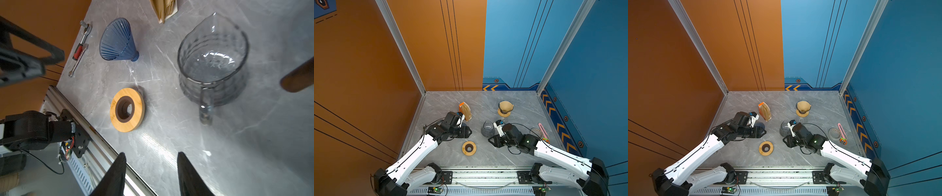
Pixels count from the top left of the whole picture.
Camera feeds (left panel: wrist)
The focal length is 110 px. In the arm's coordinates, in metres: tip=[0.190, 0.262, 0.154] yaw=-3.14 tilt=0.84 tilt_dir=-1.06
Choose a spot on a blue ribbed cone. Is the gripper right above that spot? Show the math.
Blue ribbed cone: at (116, 40)
Going straight down, the gripper lands at: (186, 138)
Error right in the image ≈ -0.141 m
Error up in the image ≈ 0.216 m
Image right, in the arm's axes = (cos(yaw), sin(yaw)) = (cos(-3.14), sin(-3.14)) = (-1.000, -0.002)
Image up, in the arm's axes = (-sin(yaw), cos(yaw)) = (0.002, -1.000)
Move = error right × image right + error up × image up = -0.141 × (-1.000, -0.002) + 0.216 × (0.002, -1.000) = (0.141, -0.216) m
Goal = tip + move = (0.190, 0.262) + (0.141, -0.216) = (0.331, 0.046) m
Length of the move = √(0.141² + (-0.216)²) = 0.258 m
Lined up (within 0.02 m)? 0.258 ≥ 0.02, so no
